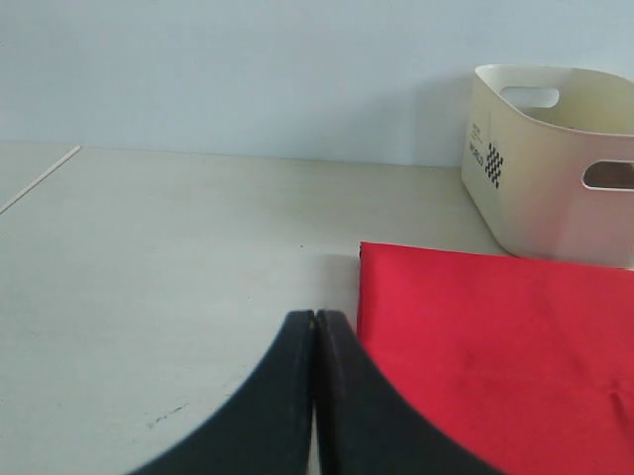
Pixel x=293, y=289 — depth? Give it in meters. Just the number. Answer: 0.447
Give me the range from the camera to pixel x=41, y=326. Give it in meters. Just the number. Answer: 0.398
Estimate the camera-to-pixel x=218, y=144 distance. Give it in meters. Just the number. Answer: 0.699
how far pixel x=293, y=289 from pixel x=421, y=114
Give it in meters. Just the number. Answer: 0.334
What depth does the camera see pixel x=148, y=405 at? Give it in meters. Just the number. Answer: 0.335
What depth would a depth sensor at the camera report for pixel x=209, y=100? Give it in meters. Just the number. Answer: 0.663
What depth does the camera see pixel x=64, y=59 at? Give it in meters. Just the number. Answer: 0.646
